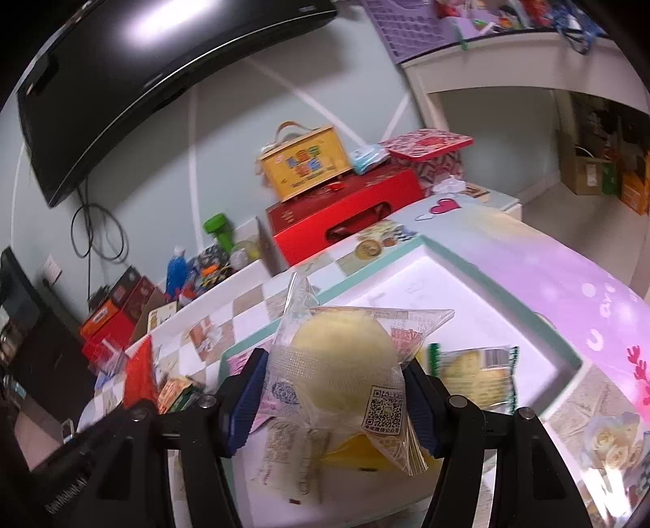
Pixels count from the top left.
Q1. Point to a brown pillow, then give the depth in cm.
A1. Not in this picture

Q2. Roughly how far is the pale round bun at column 345, row 361 from pixel column 169, row 113 in the actual scene?
A2. 75 centimeters

Q3. tray visible?
A3. Yes

Q4. Locate a yellow packet and estimate the distance from the camera (cm).
A4. column 475, row 374, 15 centimeters

